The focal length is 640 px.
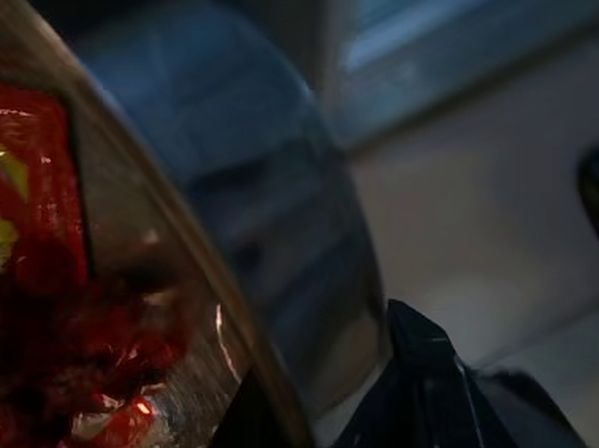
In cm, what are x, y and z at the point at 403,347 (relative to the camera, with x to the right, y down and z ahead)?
(1.4, 1.6, 8.2)

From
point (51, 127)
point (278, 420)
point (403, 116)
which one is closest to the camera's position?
point (278, 420)

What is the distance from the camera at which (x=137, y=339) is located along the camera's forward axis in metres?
0.148

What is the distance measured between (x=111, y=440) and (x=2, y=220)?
0.063m

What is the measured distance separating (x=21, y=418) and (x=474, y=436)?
133 mm

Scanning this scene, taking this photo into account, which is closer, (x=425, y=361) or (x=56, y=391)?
(x=425, y=361)

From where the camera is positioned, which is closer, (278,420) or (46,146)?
(278,420)

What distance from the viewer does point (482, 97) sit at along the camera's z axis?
2.023 ft

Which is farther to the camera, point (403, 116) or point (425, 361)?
point (403, 116)

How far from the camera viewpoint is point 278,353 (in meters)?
0.067

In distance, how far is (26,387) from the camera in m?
0.160

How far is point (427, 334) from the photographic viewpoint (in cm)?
8.5

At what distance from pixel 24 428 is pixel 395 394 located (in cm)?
12.1

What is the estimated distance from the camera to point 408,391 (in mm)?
78

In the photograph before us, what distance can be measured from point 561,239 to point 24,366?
1.891 ft

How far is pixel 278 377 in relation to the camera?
0.224 ft

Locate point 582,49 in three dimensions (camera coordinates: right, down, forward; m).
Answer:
(0.273, -0.168, 0.617)

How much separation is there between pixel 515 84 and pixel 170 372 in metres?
0.549

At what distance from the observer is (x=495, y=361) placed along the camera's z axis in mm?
632

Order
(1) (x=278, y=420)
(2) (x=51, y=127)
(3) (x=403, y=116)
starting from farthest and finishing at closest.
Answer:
(3) (x=403, y=116) → (2) (x=51, y=127) → (1) (x=278, y=420)

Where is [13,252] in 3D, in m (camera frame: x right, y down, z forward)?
(-0.071, 0.007, 0.157)

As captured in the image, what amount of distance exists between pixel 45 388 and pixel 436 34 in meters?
0.415

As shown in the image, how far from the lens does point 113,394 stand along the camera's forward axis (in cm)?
15.5
